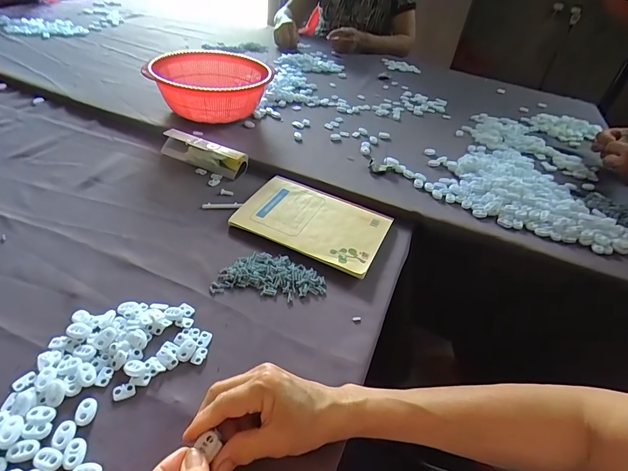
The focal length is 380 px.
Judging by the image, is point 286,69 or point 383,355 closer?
point 383,355

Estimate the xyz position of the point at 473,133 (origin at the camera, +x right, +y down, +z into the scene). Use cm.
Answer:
(37.1, -23.7, 87.6)

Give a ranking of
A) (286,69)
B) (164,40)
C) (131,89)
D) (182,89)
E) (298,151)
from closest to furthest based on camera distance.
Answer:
(182,89) < (298,151) < (131,89) < (286,69) < (164,40)

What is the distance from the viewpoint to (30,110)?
743 mm

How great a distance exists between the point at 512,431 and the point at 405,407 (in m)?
0.091

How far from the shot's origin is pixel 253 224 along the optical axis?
0.534 metres

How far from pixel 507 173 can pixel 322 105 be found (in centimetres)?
45.3

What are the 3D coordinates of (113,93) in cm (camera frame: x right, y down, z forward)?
(-44.8, -31.7, 82.8)

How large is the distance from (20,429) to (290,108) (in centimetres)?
74.6

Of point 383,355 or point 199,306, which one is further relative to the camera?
point 383,355

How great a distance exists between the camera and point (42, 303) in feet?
1.352

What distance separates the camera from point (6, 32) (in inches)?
42.54

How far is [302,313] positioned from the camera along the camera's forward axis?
447mm

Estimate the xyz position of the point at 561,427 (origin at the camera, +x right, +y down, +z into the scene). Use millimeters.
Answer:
(201, 156, 311)

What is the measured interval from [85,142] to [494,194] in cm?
73.3

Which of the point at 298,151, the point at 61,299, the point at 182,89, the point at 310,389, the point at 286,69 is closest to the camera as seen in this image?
the point at 310,389

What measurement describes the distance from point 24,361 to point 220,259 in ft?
0.730

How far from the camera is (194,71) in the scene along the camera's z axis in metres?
0.864

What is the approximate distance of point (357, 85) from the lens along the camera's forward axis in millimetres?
1058

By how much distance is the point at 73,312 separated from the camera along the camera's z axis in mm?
402

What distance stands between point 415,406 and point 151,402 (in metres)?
0.236

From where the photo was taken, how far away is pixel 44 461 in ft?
0.981
